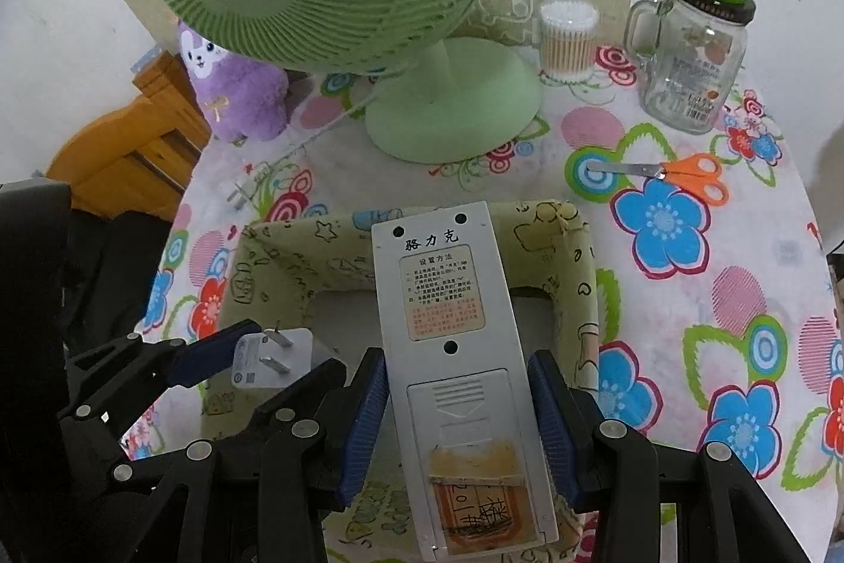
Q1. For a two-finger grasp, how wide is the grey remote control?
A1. 43 millimetres

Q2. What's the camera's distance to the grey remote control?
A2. 111 millimetres

